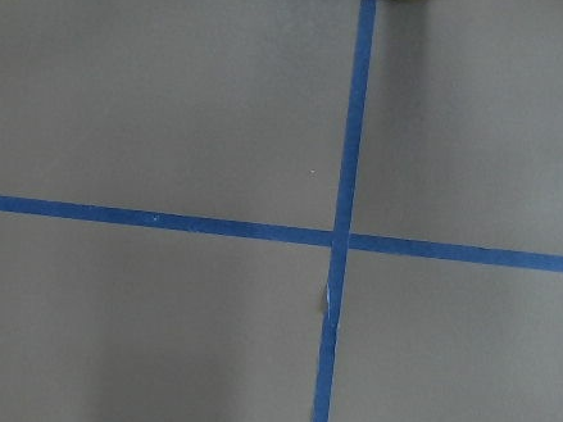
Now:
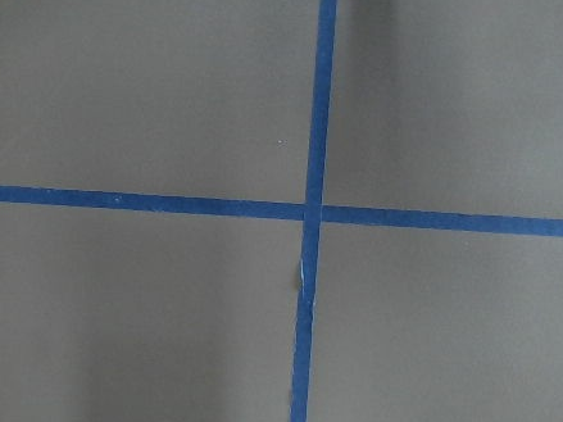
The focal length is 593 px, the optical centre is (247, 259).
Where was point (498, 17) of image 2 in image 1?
[522, 65]
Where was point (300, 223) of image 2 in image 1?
[328, 249]
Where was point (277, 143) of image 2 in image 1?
[310, 172]
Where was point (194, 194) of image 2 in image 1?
[228, 217]
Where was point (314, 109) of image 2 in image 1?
[346, 143]
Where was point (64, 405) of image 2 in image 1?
[94, 413]
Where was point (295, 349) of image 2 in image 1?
[318, 369]
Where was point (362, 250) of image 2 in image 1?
[386, 278]
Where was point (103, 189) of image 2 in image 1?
[142, 208]
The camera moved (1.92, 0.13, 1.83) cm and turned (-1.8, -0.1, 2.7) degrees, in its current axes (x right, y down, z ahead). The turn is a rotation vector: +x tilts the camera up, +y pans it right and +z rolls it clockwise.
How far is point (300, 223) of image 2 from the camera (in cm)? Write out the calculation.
In image 1: (328, 249)
Lens distortion: small
Without the rotation = (328, 249) rotated by (1.8, 0.1, -2.7) degrees = (328, 227)
Disparity in x = 328 - 300 = 28 px
Pixels from centre = 328 - 247 = 81 px
Depth = (focal length * move right - pixels from centre * move ahead) / disparity = (593 * 1.92 - 81 * 1.83) / 28 = (1138.56 - 148.23) / 28 = 990.33 / 28 = 35.4 cm
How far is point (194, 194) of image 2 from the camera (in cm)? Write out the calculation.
In image 1: (228, 217)
Lens distortion: small
Without the rotation = (228, 217) rotated by (1.8, 0.1, -2.7) degrees = (227, 199)
Disparity in x = 227 - 194 = 33 px
Pixels from centre = 227 - 247 = -20 px
Depth = (focal length * move right - pixels from centre * move ahead) / disparity = (593 * 1.92 - (-20) * 1.83) / 33 = (1138.56 - (-36.6)) / 33 = 1175.16 / 33 = 35.6 cm
